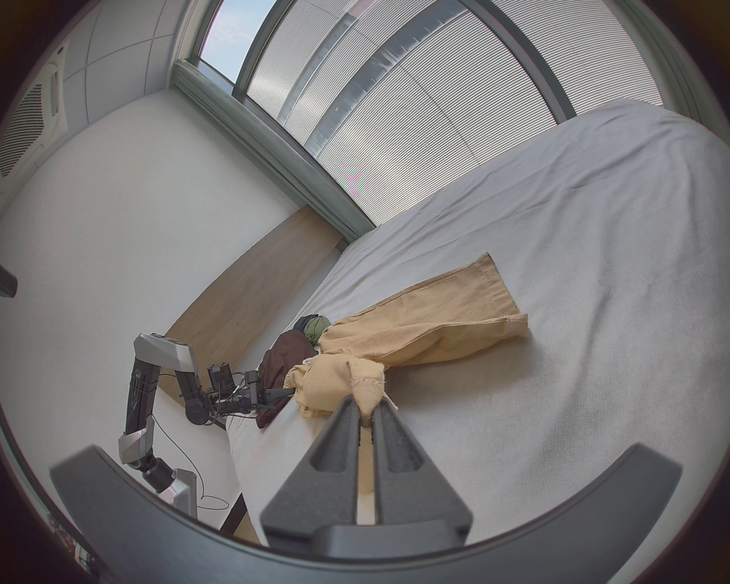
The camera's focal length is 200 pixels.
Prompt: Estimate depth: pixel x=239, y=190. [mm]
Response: 1175

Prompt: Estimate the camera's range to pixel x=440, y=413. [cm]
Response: 21

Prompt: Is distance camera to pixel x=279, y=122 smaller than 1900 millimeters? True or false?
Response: True.

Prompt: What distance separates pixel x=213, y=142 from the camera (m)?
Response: 1.08

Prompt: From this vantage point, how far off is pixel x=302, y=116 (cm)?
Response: 106

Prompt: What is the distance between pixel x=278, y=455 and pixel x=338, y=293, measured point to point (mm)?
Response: 605

